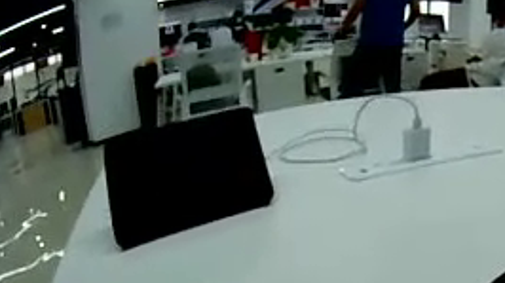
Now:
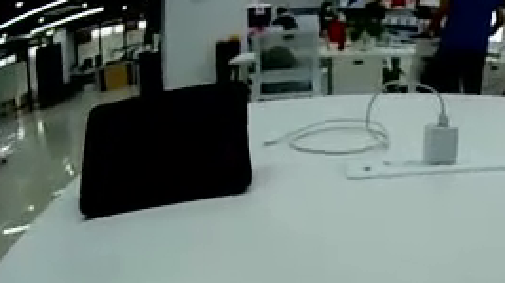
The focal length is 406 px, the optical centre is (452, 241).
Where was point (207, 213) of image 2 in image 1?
[246, 224]
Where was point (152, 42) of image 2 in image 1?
[66, 77]
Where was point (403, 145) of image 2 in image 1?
[384, 147]
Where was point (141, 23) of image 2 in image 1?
[52, 58]
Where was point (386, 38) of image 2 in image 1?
[300, 42]
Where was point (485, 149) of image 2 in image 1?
[450, 141]
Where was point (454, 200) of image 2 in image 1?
[442, 186]
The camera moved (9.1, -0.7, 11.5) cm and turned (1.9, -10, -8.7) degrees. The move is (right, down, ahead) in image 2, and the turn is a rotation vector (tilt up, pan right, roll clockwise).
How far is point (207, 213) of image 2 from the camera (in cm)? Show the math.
Match in image 1: (246, 224)
Lens distortion: too large to triangulate
Depth by eye ≈ 36.7 cm
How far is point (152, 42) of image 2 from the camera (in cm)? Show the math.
Match in image 1: (66, 77)
Lens distortion: too large to triangulate
Depth by eye ≈ 408.2 cm
